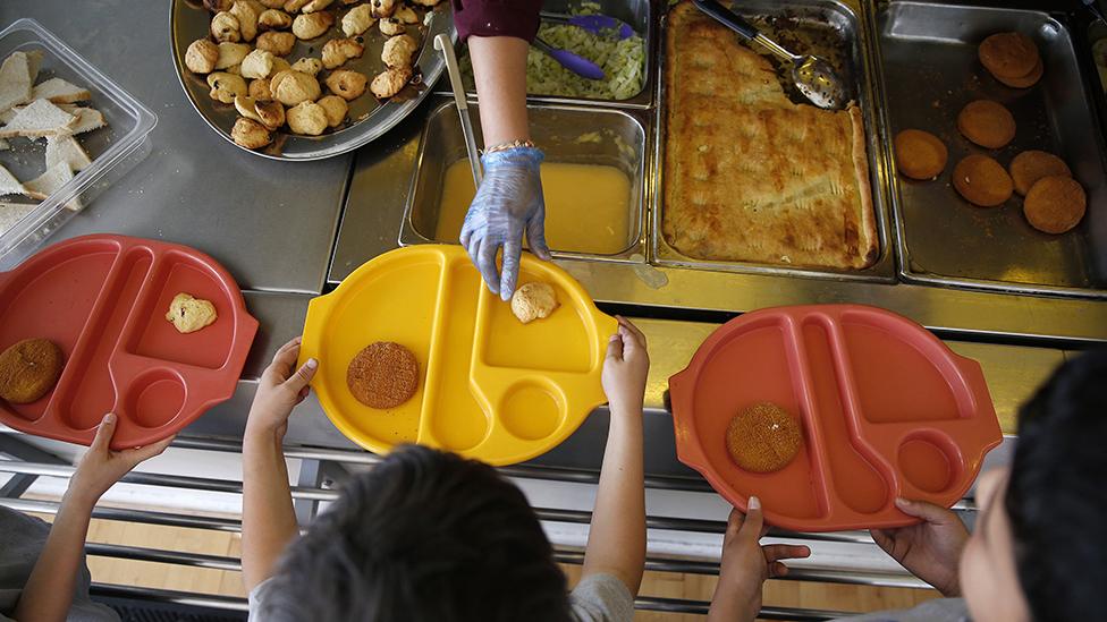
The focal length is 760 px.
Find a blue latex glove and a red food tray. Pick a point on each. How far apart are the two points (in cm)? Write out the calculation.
Blue latex glove: pixel (506, 216), depth ≈ 83.8 cm
Red food tray: pixel (839, 411), depth ≈ 83.2 cm
Difference in the image plane ≈ 42.6 cm
Depth difference = 83.8 - 83.2 = 0.6 cm
Straight-line distance = √(difference in the image plane² + depth difference²) = √(42.6² + 0.6²) = 42.6 cm
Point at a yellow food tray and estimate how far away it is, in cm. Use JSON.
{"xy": [459, 356], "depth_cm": 86.6}
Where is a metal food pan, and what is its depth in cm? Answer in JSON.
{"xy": [558, 147], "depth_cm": 110.0}
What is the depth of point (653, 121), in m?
1.03
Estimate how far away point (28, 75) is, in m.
1.01
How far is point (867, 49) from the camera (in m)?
1.08
